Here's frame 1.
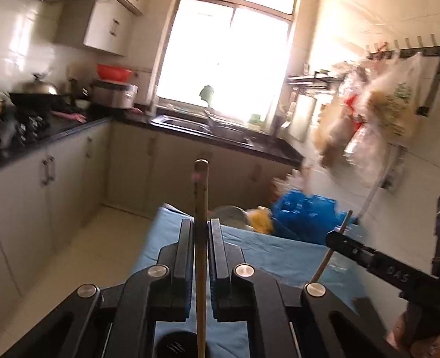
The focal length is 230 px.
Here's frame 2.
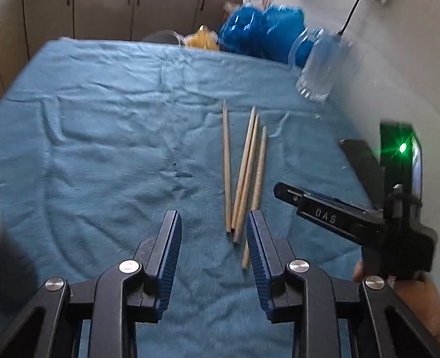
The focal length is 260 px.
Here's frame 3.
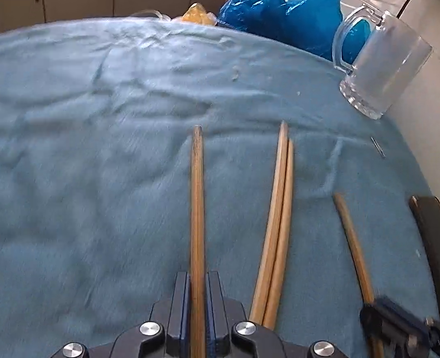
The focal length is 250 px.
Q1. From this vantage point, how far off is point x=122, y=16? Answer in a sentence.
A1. I'd estimate 990 millimetres.

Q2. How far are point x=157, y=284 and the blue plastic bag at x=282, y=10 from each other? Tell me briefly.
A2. Approximately 588 millimetres.

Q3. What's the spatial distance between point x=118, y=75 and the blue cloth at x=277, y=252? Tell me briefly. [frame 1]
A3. Close to 1805 millimetres.

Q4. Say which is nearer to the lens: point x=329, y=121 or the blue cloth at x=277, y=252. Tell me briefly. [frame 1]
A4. Closer: the blue cloth at x=277, y=252

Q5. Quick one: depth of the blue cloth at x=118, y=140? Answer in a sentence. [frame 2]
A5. It's 318 millimetres away.

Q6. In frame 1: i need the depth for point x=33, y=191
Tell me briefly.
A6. Somewhere near 770 millimetres.

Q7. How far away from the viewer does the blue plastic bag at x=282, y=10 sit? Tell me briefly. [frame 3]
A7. Depth: 465 millimetres.

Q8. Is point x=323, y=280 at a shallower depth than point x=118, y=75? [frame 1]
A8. yes

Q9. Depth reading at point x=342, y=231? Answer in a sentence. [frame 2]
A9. It's about 179 millimetres away.

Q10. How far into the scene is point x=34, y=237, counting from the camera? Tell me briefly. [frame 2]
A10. Approximately 208 millimetres.

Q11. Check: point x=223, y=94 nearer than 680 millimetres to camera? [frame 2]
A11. yes

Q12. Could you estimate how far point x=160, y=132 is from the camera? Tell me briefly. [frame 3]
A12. 175 millimetres or so.

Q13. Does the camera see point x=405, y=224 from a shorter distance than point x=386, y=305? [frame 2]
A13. no

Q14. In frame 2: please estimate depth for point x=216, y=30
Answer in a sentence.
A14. The depth is 1327 millimetres.

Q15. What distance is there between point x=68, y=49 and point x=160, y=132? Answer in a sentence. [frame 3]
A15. It's about 177 millimetres.

